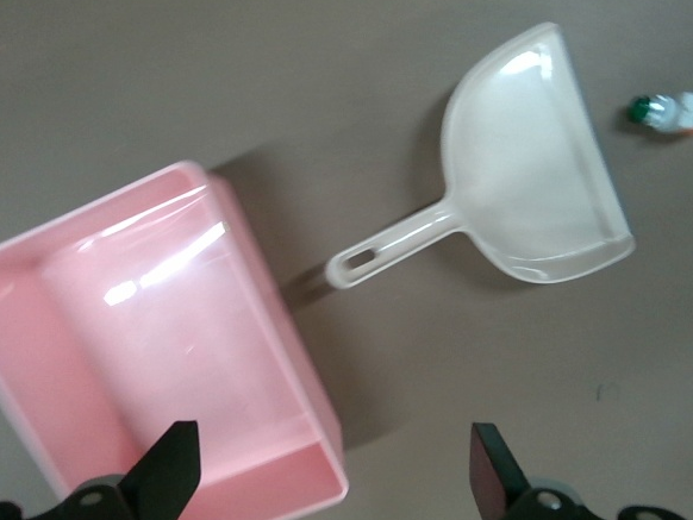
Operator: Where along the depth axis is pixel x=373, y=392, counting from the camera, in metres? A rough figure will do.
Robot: approximately 0.49 metres
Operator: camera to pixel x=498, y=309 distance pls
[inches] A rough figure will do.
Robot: approximately 19 inches
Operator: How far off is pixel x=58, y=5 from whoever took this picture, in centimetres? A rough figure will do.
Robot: approximately 45 centimetres
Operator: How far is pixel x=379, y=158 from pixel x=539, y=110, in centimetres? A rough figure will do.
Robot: approximately 16 centimetres
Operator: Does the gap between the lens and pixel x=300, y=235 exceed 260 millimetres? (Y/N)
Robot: Y
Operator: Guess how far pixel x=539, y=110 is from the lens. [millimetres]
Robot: approximately 443 millimetres
